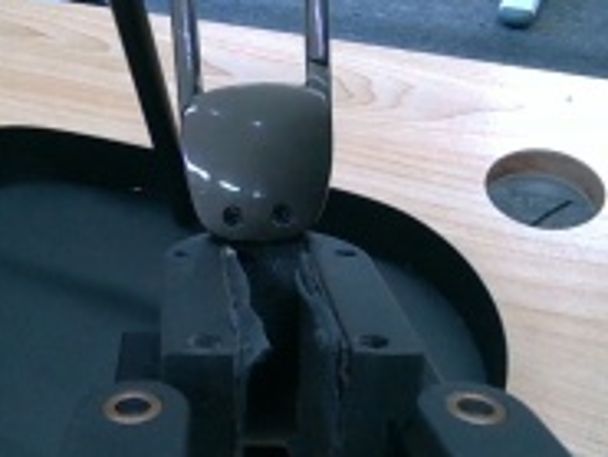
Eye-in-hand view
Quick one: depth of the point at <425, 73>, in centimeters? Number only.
39.6
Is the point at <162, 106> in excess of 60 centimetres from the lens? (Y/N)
N
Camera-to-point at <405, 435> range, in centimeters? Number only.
7.4
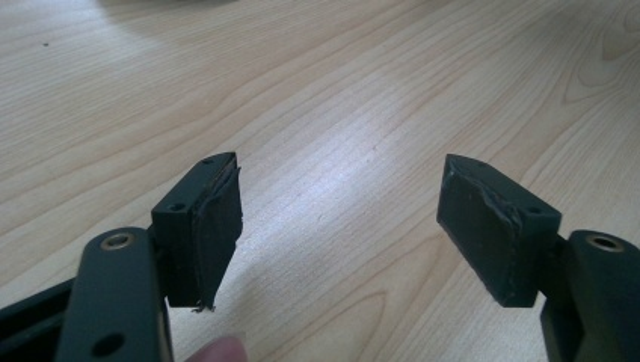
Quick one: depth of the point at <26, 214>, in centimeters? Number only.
13.2
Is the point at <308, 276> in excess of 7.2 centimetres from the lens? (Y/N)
Y
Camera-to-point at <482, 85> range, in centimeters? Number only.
20.7
